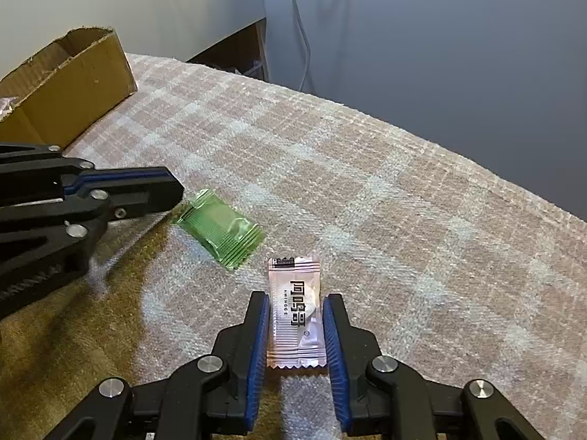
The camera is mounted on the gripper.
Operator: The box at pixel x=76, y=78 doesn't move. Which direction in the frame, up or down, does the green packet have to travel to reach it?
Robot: up
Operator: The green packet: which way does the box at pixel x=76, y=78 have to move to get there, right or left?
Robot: right
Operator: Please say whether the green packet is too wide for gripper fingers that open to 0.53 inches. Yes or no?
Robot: yes
